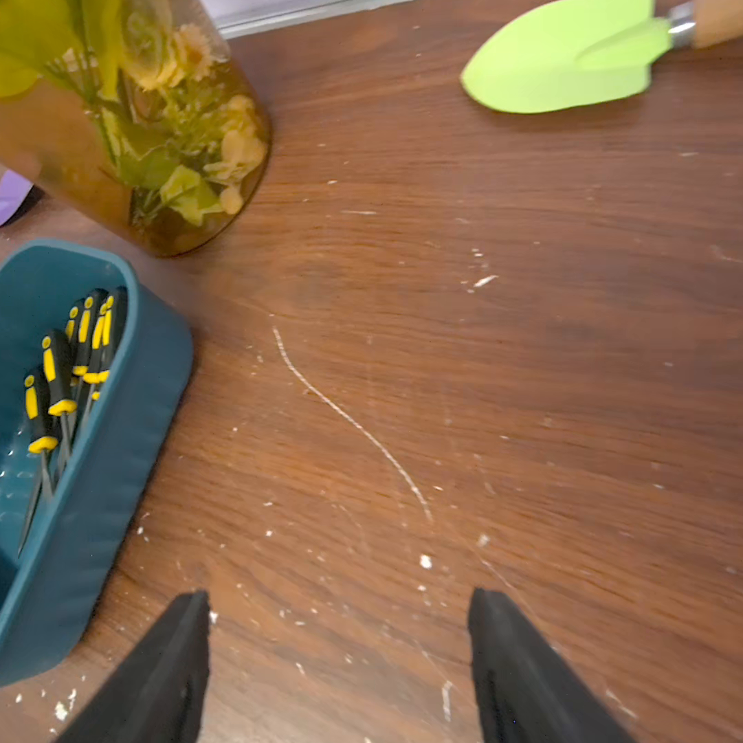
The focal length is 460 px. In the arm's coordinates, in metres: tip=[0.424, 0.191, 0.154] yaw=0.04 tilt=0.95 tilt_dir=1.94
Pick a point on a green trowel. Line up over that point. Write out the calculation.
Green trowel: at (568, 58)
Going straight down, the gripper lands at: (438, 599)
Error right in the image: about 0.099 m
Error up in the image: about 0.255 m
Image right, in the arm's axes = (cos(yaw), sin(yaw)) = (cos(0.04), sin(0.04)) = (0.999, 0.040)
Image up, in the arm's axes = (-sin(yaw), cos(yaw)) = (-0.040, 0.999)
Move = error right * image right + error up * image up = 0.099 * (0.999, 0.040) + 0.255 * (-0.040, 0.999) = (0.089, 0.259) m
Target = tip + move = (0.424, 0.191) + (0.089, 0.259) = (0.513, 0.450) m
Length of the move = sqrt(0.089^2 + 0.259^2) = 0.274 m
Lined up already (within 0.02 m)? 0.274 >= 0.02, so no
